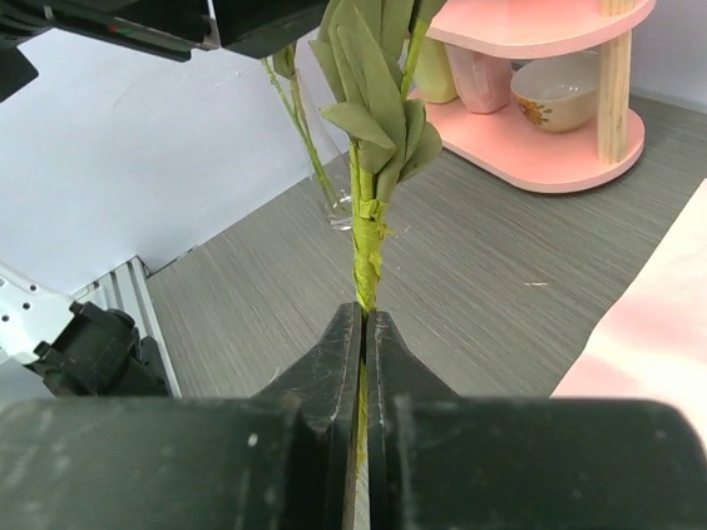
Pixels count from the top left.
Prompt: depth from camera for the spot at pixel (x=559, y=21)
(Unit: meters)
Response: 0.451

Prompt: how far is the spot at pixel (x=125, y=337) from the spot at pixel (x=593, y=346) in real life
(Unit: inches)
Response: 17.7

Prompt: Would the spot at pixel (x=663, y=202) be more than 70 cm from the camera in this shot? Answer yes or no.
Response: No

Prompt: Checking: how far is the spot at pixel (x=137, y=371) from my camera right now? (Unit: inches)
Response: 20.9

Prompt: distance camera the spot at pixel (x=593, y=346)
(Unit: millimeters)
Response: 423

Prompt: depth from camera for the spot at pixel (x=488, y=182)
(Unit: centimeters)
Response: 63.0

